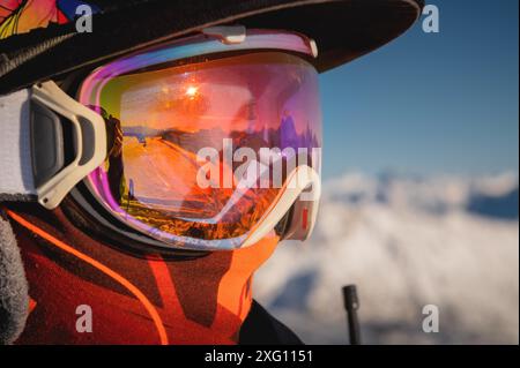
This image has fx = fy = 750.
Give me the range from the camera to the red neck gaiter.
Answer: 404mm
